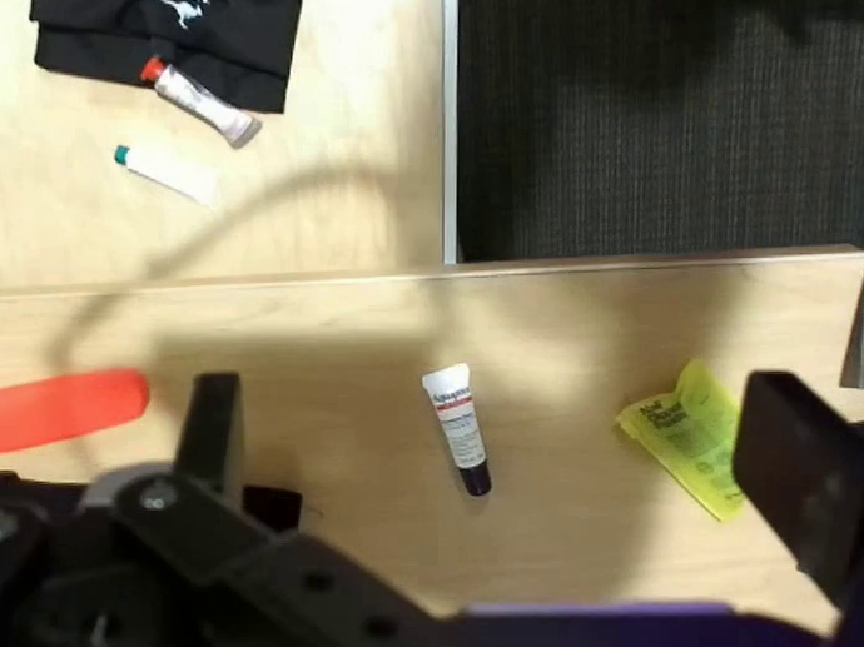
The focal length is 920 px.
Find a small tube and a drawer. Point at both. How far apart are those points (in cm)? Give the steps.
Small tube: at (456, 429), depth: about 56.3 cm
Drawer: at (381, 15), depth: about 58.7 cm
Difference across the image: about 26.6 cm
Depth difference = 58.7 - 56.3 = 2.4 cm
Total distance = sqrt(difference across the image^2 + depth difference^2) = sqrt(26.6^2 + 2.4^2) = 26.7 cm
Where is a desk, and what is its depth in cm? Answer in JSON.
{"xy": [594, 317], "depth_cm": 54.9}
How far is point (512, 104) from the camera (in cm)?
126.5
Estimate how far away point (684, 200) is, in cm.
128.4
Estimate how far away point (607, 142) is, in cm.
126.9
